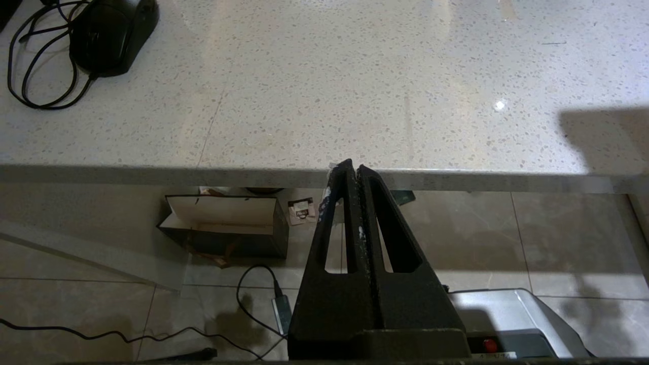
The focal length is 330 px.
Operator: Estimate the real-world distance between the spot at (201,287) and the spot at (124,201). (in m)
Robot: 0.403 m
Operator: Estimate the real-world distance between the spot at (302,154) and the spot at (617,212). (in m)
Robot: 1.316 m
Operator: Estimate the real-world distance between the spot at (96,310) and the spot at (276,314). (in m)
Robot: 0.610 m
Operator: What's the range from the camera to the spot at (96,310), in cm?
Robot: 108.0 cm
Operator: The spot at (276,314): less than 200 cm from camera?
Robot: yep
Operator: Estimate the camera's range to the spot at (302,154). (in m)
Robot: 0.300 m
